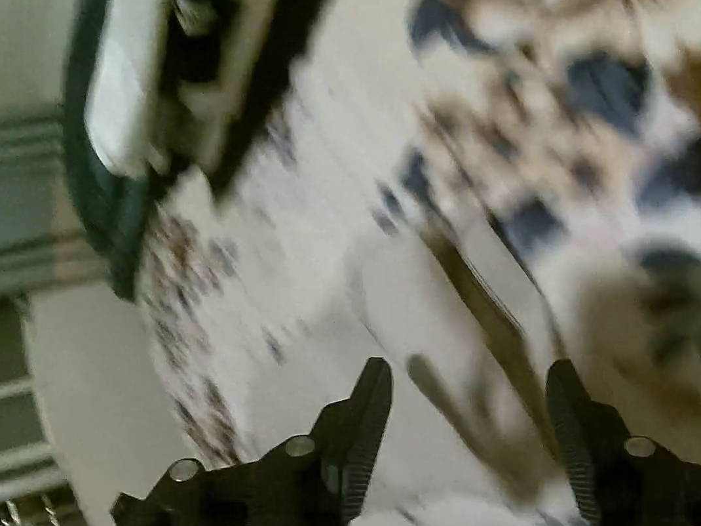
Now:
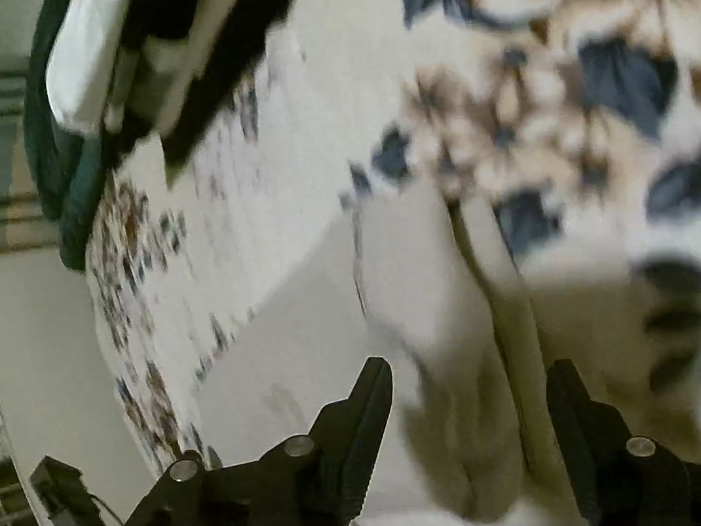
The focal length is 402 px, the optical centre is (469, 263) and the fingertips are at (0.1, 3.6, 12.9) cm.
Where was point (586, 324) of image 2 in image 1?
[592, 315]
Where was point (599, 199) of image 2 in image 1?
[594, 199]
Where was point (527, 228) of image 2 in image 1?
[536, 232]
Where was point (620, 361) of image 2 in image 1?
[625, 345]
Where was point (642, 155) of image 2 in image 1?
[626, 153]
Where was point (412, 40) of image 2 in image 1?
[419, 69]
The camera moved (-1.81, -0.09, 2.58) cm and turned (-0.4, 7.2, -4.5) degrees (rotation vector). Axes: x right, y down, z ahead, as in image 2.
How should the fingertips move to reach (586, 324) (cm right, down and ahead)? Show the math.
Match in image 1: (592, 315)
Lens distortion: small
Without the rotation = (592, 315) rotated by (0.4, -7.2, 4.5) degrees = (534, 318)
Parallax in x = 534 − 586 = -52 px
Pixels from centre = 534 − 469 = 65 px
Depth = (focal length × move right − pixels from centre × move ahead) / parallax = (402 × (-1.81) − 65 × 2.58) / (-52) = (-727.62 − 167.7) / (-52) = -895.32 / (-52) = 17.2 cm
Right of the camera ≈ 5.2 cm
Down from the camera ≈ 2.7 cm
From the fingertips = (right, down, depth) − fingertips = (5.2, 2.7, 17.2) − (0.1, 3.6, 12.9) = (5.1, -0.9, 4.3) cm
Would closing now pinch that exact spot? no
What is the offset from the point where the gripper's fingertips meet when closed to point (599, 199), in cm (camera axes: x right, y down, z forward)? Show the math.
Match in image 1: (594, 199)
Lens distortion: small
Without the rotation = (594, 199) rotated by (0.4, -7.2, 4.5) degrees = (545, 206)
Parallax in x = 545 − 599 = -54 px
Pixels from centre = 545 − 469 = 76 px
Depth = (focal length × move right − pixels from centre × move ahead) / parallax = (402 × (-1.81) − 76 × 2.58) / (-54) = (-727.62 − 196.08) / (-54) = -923.7 / (-54) = 17.1 cm
Right of the camera ≈ 5.8 cm
Down from the camera ≈ -2.9 cm
From the fingertips = (right, down, depth) − fingertips = (5.8, -2.9, 17.1) − (0.1, 3.6, 12.9) = (5.7, -6.5, 4.2) cm
Would closing now pinch that exact spot? no
